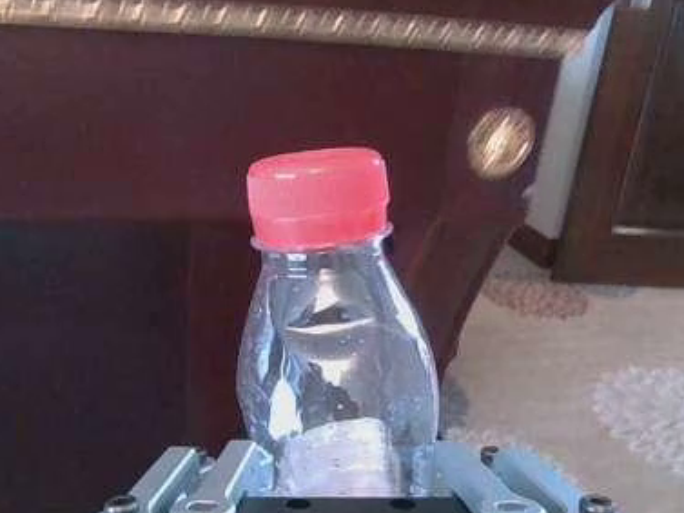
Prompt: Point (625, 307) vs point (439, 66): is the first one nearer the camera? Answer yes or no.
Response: no

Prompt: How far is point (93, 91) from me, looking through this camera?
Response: Maybe 37 cm.

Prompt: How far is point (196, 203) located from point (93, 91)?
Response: Around 9 cm.

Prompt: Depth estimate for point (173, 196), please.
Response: It's about 41 cm away.

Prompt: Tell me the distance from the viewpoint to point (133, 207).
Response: Maybe 41 cm.

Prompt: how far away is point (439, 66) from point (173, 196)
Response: They're about 18 cm apart.

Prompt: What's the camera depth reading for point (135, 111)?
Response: Maybe 39 cm.

